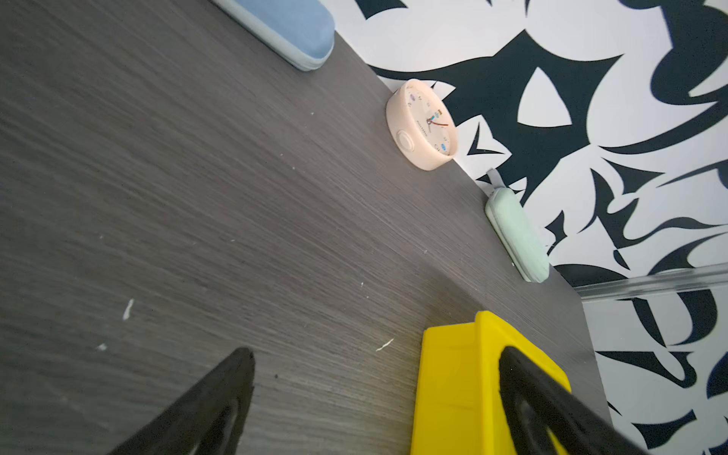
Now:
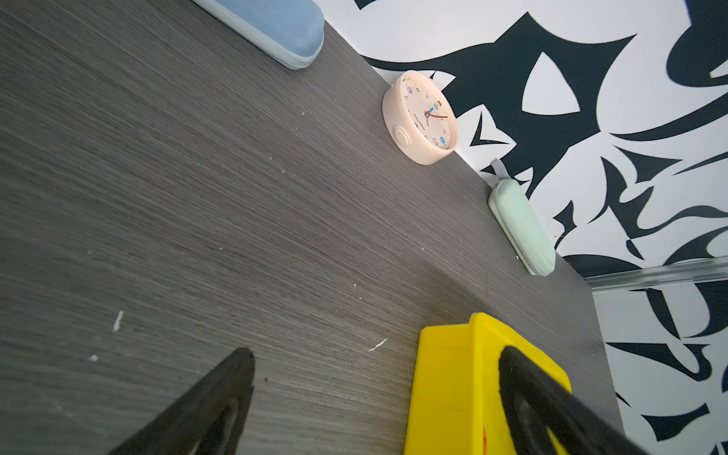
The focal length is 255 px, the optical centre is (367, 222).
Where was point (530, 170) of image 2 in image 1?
[524, 179]
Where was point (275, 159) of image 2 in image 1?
[286, 155]
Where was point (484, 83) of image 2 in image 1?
[482, 95]
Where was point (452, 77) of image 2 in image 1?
[452, 88]
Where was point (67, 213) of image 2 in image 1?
[79, 196]
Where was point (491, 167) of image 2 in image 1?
[487, 176]
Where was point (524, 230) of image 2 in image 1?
[520, 237]
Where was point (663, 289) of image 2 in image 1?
[648, 299]
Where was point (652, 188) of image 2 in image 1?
[637, 199]
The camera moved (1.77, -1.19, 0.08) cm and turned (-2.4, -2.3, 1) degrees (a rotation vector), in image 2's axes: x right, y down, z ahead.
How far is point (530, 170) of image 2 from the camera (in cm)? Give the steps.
In image 1: (524, 179)
Lens distortion: small
With the camera's turn undone = (524, 179) rotated by (2.4, 2.3, -1) degrees = (539, 164)
Shift in x = 539 − 530 = 9 px, too small to triangulate
Depth by eye ≈ 49.1 cm
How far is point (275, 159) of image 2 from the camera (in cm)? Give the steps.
In image 1: (286, 155)
Lens distortion: small
With the camera's turn undone = (286, 155) rotated by (2.4, 2.3, -1) degrees = (295, 146)
Shift in x = 295 − 275 = 20 px
Pixels from centre = 295 − 367 = -72 px
Depth = (focal length × move right − pixels from centre × move ahead) / shift = (255 × 1.77 − (-72) × 0.08) / 20 = (451.35 − (-5.76)) / 20 = 457.11 / 20 = 22.9 cm
